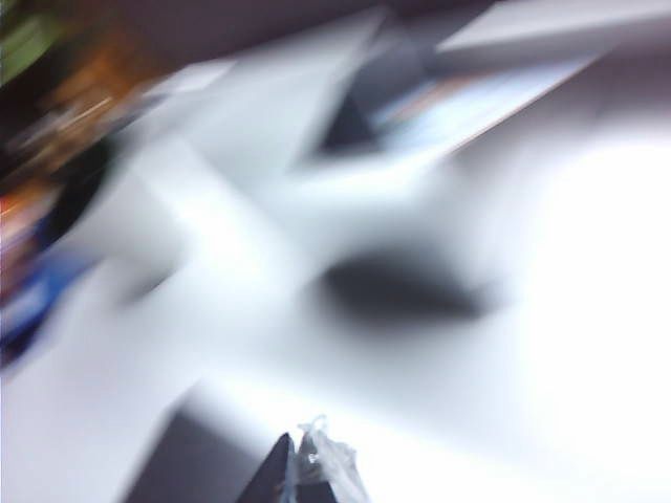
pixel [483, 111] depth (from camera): 43.9 cm.
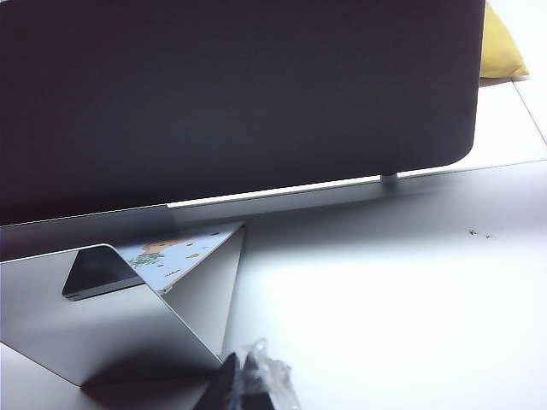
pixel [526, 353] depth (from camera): 35.9 cm.
